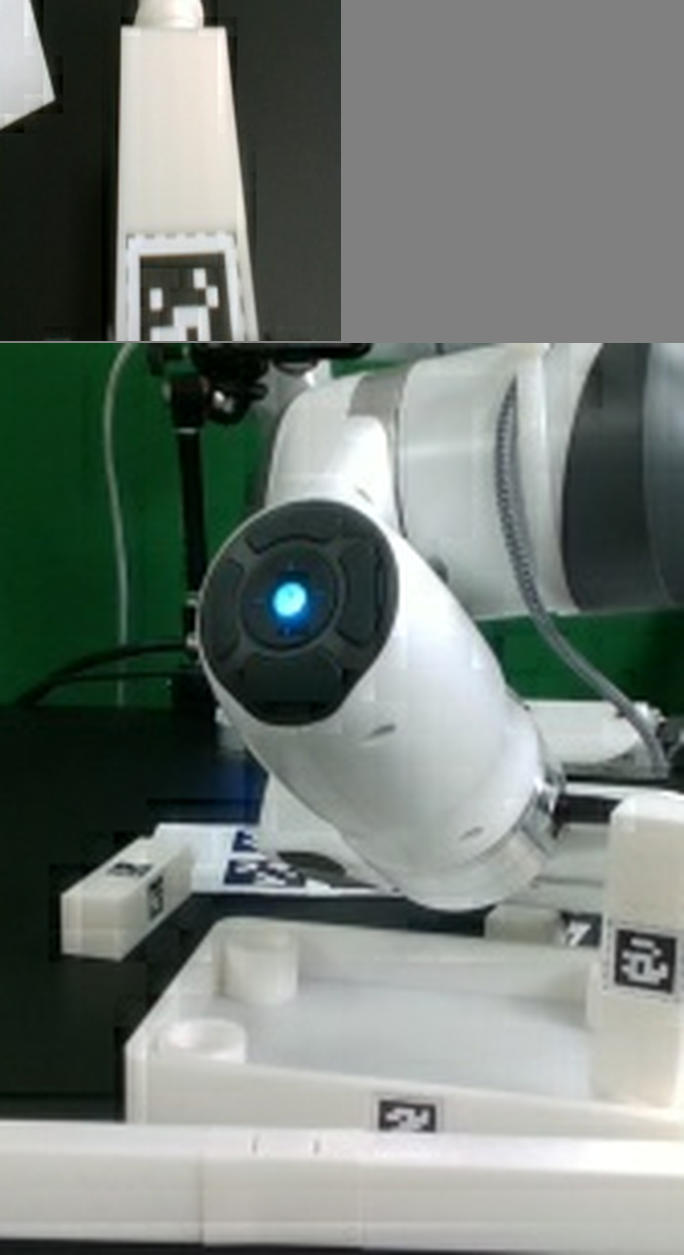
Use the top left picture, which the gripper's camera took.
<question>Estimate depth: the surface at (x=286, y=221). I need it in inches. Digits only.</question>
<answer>5.1</answer>
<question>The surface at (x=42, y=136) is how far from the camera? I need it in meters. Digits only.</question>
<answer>0.132</answer>
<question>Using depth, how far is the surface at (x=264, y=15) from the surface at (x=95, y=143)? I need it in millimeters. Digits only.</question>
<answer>78</answer>
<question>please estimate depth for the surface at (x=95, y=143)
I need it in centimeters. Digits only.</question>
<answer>13.3</answer>
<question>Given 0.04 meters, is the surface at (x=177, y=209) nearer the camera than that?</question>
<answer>no</answer>
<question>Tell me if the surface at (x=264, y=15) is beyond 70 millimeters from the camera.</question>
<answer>yes</answer>
